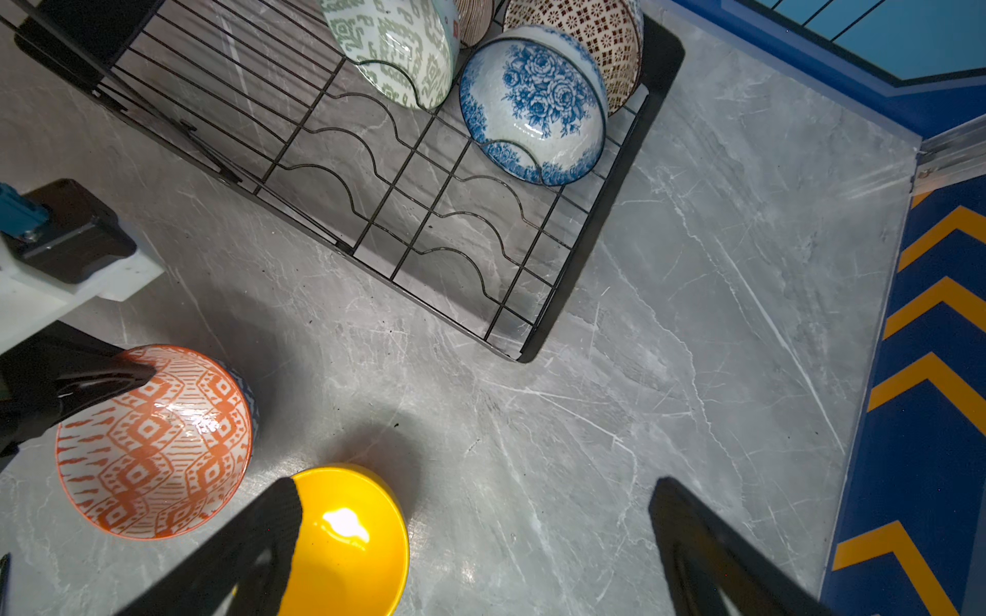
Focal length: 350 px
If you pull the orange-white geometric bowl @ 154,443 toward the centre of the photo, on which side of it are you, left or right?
right

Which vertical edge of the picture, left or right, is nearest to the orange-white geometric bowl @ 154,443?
left

